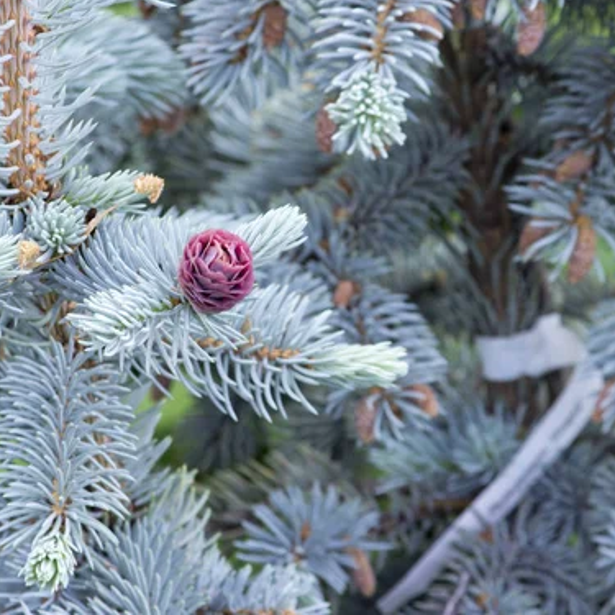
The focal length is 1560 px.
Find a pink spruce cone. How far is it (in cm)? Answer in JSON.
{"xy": [215, 271], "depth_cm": 46.4}
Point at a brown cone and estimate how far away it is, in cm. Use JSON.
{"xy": [583, 250], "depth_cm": 63.0}
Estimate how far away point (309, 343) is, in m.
0.528
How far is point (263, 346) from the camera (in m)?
0.520
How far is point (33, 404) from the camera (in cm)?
51.3
